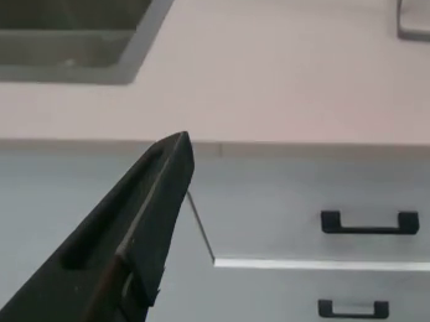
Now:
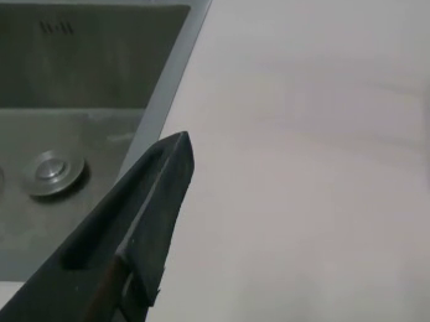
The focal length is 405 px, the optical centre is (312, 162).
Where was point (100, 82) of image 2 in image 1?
[114, 5]
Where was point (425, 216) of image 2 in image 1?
[383, 47]
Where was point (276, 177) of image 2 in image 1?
[265, 26]
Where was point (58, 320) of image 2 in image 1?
on the gripper
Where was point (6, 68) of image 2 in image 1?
out of view
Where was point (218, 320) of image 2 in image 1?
[218, 98]
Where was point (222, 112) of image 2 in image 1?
out of view
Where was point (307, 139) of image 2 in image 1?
[291, 6]
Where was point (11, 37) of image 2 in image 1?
out of view
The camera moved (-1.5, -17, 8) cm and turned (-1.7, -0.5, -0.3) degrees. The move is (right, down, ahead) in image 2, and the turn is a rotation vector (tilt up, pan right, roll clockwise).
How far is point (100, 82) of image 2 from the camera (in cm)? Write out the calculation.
In image 1: (114, 5)
Lens distortion: small
Without the rotation = (114, 5) rotated by (1.7, 0.5, 0.3) degrees = (117, -9)
Parallax in y = -9 - 82 = -91 px
Pixels from centre = -9 - 162 = -171 px
Depth = (focal length * move down - pixels from centre * move ahead) / parallax = (405 * (-17) - (-171) * 8) / (-91) = (-6885 - (-1368)) / (-91) = -5517 / (-91) = 60.6 cm
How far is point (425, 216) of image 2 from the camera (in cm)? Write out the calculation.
In image 1: (383, 47)
Lens distortion: small
Without the rotation = (383, 47) rotated by (1.7, 0.5, 0.3) degrees = (388, 34)
Parallax in y = 34 - 216 = -182 px
Pixels from centre = 34 - 162 = -128 px
Depth = (focal length * move down - pixels from centre * move ahead) / parallax = (405 * (-17) - (-128) * 8) / (-182) = (-6885 - (-1024)) / (-182) = -5861 / (-182) = 32.2 cm
